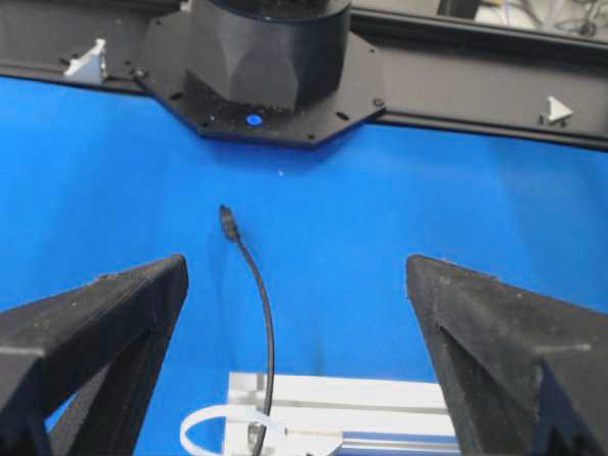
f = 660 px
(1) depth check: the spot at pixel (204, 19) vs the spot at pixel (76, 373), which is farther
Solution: the spot at pixel (204, 19)
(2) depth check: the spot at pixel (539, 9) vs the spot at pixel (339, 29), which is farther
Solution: the spot at pixel (539, 9)
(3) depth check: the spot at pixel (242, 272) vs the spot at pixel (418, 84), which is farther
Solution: the spot at pixel (418, 84)
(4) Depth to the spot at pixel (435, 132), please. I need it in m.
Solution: 0.56m
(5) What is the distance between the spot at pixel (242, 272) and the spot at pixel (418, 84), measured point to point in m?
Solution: 0.28m
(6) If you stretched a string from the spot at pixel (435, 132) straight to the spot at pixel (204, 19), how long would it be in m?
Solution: 0.21m
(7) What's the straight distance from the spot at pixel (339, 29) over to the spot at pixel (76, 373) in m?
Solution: 0.45m
